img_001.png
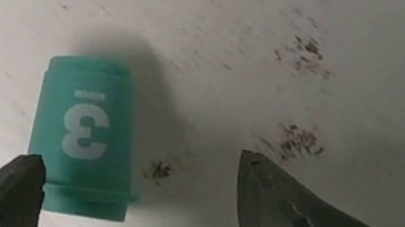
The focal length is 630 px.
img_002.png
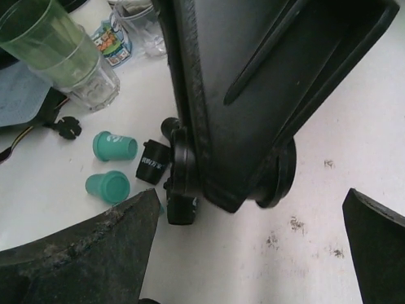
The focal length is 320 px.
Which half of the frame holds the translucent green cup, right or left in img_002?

left

